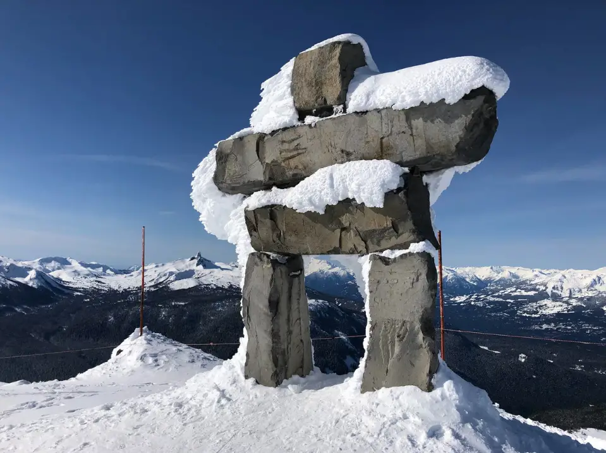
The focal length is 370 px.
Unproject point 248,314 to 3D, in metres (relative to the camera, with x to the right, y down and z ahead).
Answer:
(-1.01, 1.63, 6.83)

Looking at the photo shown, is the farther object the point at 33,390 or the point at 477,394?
the point at 33,390

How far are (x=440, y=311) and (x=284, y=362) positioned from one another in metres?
4.19

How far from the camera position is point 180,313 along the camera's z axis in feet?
261

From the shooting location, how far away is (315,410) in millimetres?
5184

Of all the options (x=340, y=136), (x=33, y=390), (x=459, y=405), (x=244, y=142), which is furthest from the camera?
(x=33, y=390)

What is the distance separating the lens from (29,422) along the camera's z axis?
18.7 feet

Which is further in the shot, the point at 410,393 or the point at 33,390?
the point at 33,390

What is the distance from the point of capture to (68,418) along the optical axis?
5.47m

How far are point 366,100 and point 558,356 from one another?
3154 inches

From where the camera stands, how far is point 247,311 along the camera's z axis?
22.5 ft

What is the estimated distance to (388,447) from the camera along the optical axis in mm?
4074

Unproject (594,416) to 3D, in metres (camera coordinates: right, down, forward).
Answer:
(17.34, 11.28, 21.86)

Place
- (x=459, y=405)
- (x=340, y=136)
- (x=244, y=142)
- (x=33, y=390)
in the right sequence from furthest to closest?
(x=33, y=390)
(x=244, y=142)
(x=340, y=136)
(x=459, y=405)

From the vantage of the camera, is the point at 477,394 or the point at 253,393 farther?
the point at 253,393

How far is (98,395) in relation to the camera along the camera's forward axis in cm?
820

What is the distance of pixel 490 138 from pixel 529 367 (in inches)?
2681

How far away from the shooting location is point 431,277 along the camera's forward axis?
5.02 metres

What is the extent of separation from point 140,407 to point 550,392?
57.6 meters

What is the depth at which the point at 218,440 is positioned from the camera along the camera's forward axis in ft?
14.9

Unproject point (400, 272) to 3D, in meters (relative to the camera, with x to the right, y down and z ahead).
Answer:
(1.39, 0.65, 5.21)

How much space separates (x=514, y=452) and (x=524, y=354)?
7523 cm

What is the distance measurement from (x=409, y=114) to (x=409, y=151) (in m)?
0.50
